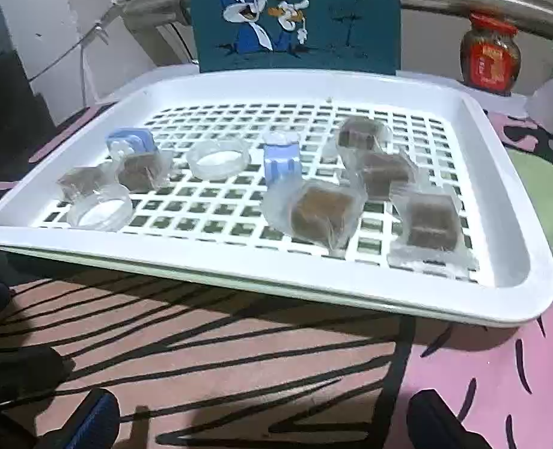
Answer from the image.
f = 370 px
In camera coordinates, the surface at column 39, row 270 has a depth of 7.8 in.
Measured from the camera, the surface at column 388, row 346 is 5.6 in away.
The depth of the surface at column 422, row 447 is 3.5 in.
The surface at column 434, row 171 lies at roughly 8.9 in from the camera.
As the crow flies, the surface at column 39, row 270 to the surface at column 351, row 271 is 7.5 in.
